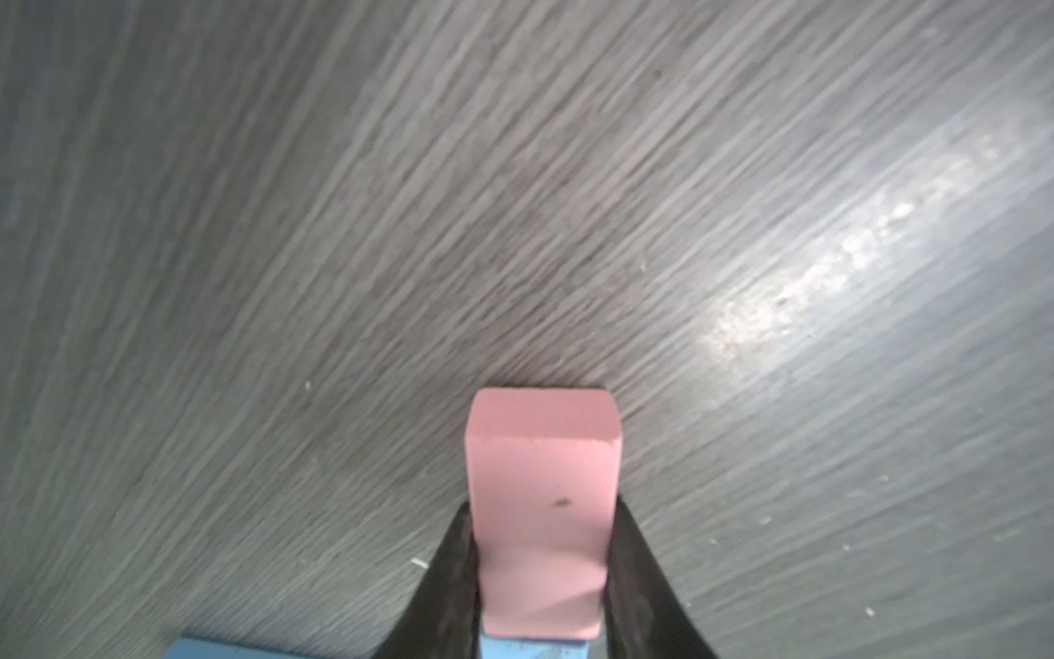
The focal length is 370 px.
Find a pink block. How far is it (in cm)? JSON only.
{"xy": [543, 437], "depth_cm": 6.8}
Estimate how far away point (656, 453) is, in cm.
8.4
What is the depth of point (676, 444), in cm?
8.2
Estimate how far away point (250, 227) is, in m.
0.072
